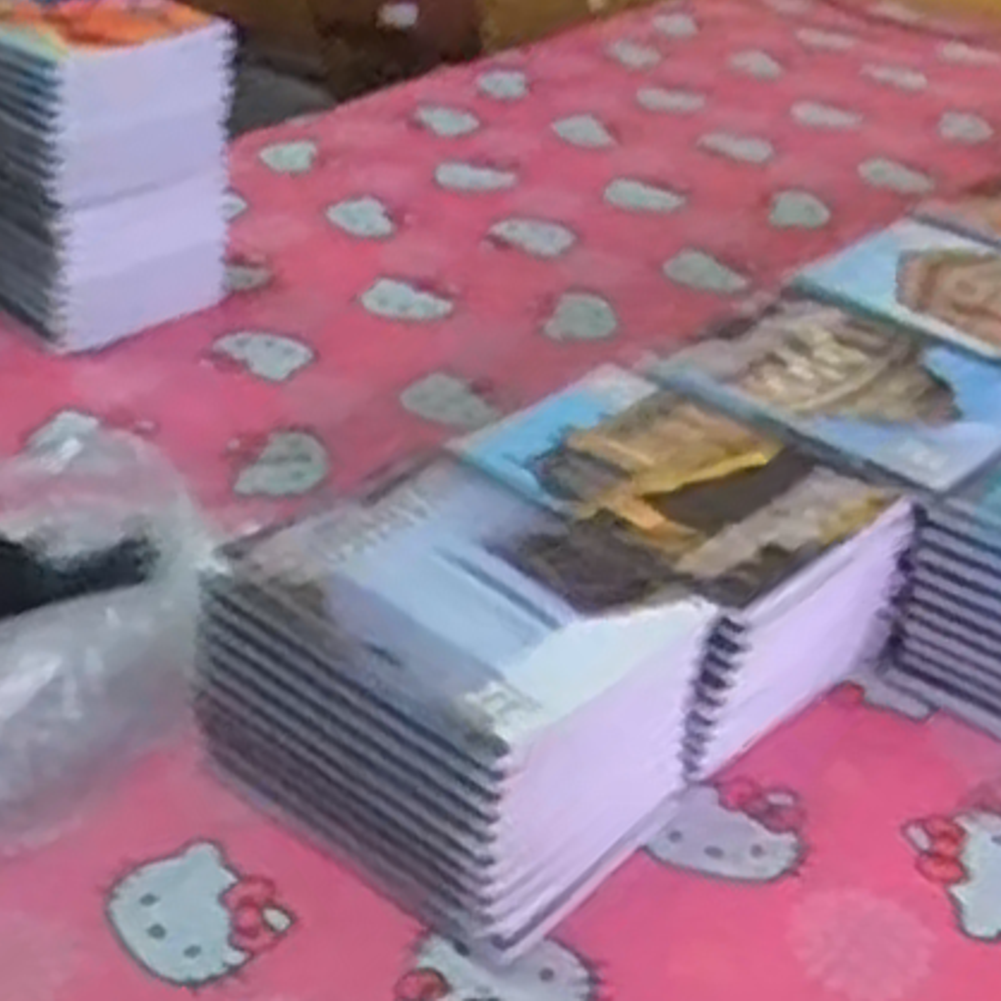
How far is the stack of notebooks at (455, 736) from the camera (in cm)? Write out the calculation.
Opposite edges: (227, 545), (640, 842)
True size ~ 25.0 cm
Size in pixels = sqrt((640 - 227)**2 + (842 - 545)**2) = 509 px
Focal length ~ 1650 px
Depth = focal length * true size / size in pixels = 1650 * 25.0 / 509 = 81.0 cm
